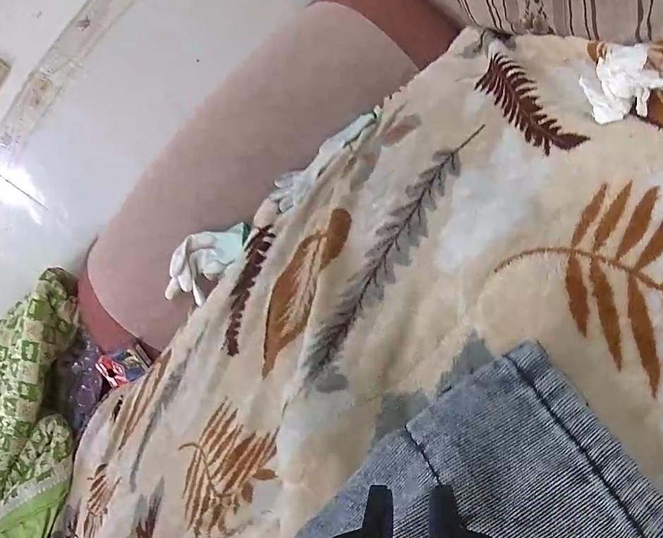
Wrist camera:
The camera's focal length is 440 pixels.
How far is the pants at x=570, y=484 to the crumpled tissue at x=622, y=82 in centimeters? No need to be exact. ~25 centimeters
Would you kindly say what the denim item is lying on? A soft, cream-coloured blanket
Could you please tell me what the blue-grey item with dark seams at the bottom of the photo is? It is a piece of denim clothing that looks like a pair of jeans.
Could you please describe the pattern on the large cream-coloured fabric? It has a pattern of leaves and fern fronds in brown, orange and grey.
